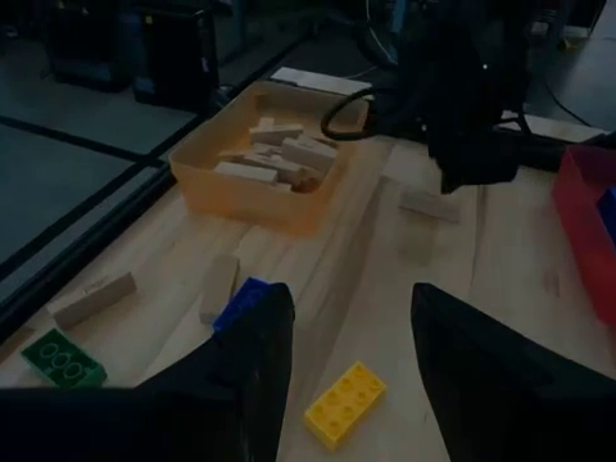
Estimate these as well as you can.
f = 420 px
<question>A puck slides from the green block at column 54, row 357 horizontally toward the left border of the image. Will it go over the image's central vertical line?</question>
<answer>no</answer>
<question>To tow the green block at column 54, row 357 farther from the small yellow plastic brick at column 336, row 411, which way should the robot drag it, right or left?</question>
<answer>left</answer>
